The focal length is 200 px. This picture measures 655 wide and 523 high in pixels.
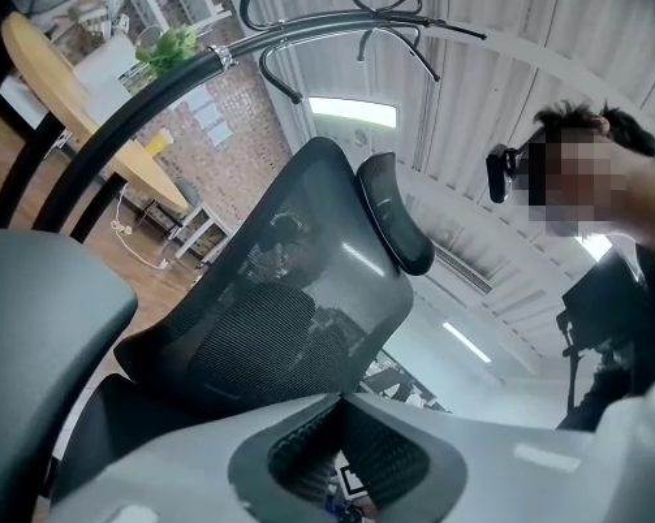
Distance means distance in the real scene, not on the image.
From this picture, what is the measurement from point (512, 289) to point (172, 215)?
14.588ft

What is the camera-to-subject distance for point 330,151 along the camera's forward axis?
0.360 metres

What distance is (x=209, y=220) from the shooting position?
2342 millimetres

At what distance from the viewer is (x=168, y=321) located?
207mm

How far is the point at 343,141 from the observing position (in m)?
2.768

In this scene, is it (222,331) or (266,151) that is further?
(266,151)

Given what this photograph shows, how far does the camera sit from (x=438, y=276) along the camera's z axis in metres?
2.855

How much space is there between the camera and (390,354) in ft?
12.802

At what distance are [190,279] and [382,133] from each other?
9.710 feet

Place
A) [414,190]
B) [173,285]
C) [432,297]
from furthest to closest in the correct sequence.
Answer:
1. [432,297]
2. [414,190]
3. [173,285]

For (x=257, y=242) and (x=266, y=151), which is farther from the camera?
(x=266, y=151)

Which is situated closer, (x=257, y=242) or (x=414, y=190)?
(x=257, y=242)

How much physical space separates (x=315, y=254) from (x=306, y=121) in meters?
3.058

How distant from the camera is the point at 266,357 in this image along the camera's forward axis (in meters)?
0.291

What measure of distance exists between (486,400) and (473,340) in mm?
1510

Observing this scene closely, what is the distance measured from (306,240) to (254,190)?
3.199m

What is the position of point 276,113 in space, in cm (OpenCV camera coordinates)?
(-77.7, -228.5, 267.3)

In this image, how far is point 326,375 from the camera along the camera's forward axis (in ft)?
1.211

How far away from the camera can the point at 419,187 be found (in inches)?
92.71

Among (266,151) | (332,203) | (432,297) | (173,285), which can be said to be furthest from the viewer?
(432,297)

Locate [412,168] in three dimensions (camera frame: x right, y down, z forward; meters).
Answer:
(1.091, -1.253, 2.382)

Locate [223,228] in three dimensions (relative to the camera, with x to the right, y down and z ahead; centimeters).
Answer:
(-152.7, -51.8, 272.8)

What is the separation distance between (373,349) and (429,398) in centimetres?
411.8
